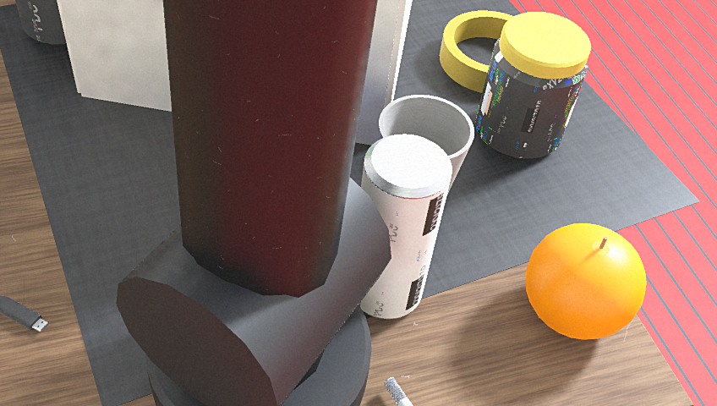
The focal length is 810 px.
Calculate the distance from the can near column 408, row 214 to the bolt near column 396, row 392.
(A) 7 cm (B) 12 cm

(B)

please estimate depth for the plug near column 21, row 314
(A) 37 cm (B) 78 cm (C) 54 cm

(C)

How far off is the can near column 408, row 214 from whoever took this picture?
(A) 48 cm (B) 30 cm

(A)

